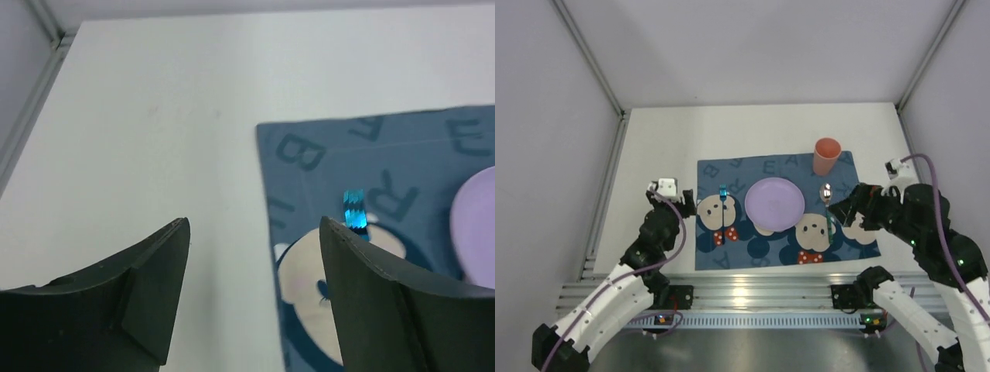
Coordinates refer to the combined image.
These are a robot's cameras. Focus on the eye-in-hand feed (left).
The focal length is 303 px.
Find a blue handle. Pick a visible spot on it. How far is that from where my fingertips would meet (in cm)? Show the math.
Where the fingertips would meet: pixel (253, 225), depth ≈ 14.9 cm
Blue handle: pixel (355, 211), depth ≈ 32.5 cm
Ahead = object depth - fingertip depth = 32.5 - 14.9 = 17.6 cm
Right of the fingertips ≈ 11.0 cm
Down from the fingertips ≈ 0.7 cm
Straight-line distance = sqrt(ahead^2 + right^2 + down^2) = sqrt(17.6^2 + 11.0^2 + 0.7^2) = 20.8 cm
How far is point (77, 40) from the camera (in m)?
0.518
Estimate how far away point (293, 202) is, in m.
0.335
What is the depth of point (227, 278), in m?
0.293
